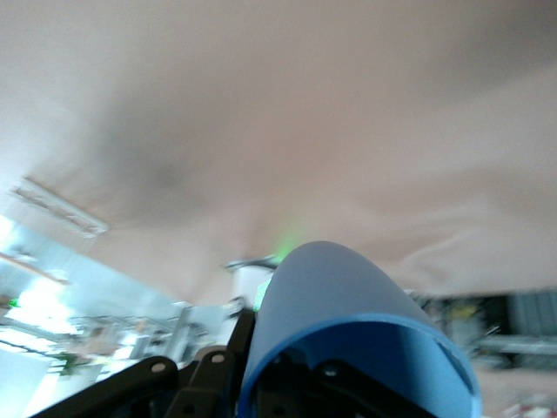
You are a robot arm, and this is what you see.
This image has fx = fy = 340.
Input: what is distance of point 461,219 to the camera
(Unit: millimetres) Reply in plain English.
Output: In this image, the depth of point 461,219 is roughly 552 mm.
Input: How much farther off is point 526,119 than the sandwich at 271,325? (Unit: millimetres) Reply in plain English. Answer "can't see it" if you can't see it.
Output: can't see it
